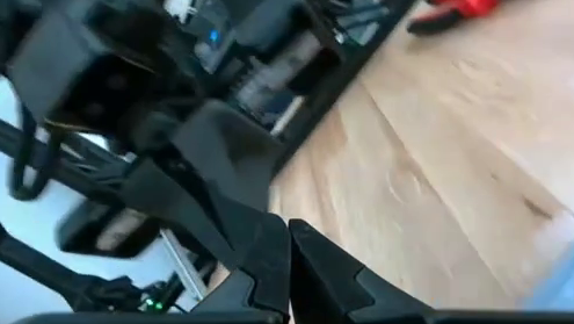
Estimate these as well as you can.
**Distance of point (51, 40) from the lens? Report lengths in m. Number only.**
0.150

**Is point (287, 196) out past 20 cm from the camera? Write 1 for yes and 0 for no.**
1

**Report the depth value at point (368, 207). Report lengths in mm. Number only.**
306

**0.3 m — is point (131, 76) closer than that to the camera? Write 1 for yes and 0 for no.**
1

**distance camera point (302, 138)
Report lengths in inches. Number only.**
20.5

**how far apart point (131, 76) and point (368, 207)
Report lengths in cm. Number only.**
20.8

